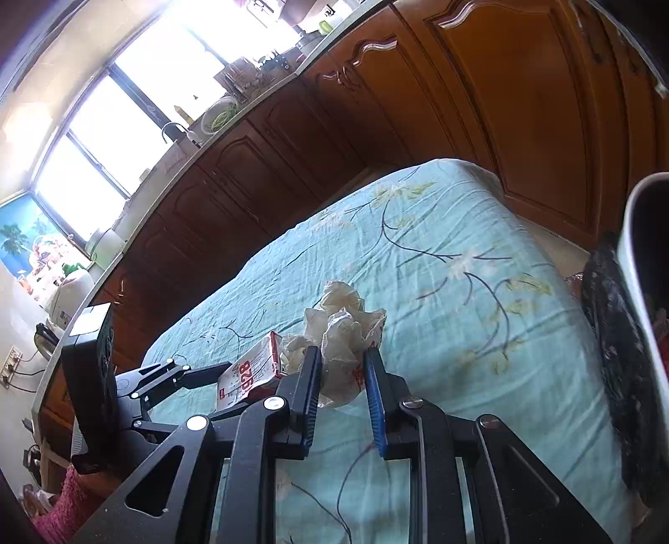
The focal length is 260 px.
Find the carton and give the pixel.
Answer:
(251, 375)

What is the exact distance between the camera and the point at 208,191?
1186 mm

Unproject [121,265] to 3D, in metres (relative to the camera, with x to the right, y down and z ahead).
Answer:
(-1.231, -0.122, 1.069)

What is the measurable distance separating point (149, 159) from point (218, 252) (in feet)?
3.673

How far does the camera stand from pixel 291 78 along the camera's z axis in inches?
39.68

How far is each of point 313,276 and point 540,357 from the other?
0.220m

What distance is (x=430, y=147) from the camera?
2.513 feet

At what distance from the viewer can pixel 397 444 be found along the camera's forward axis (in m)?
0.065

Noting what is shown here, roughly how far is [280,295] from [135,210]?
195.2 centimetres

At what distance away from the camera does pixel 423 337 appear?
0.155 meters

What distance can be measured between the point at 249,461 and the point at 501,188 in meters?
0.337

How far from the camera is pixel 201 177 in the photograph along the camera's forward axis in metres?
1.133

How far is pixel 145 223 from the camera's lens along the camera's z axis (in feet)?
3.665

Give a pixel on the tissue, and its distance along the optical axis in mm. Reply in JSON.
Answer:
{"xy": [343, 330], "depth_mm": 117}

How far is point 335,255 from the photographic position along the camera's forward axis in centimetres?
26.8

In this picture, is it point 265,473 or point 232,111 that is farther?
point 232,111

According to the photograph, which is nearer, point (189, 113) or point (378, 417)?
point (378, 417)

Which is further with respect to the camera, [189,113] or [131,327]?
[189,113]

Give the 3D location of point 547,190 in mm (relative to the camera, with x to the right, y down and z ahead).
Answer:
(511, -237, 445)
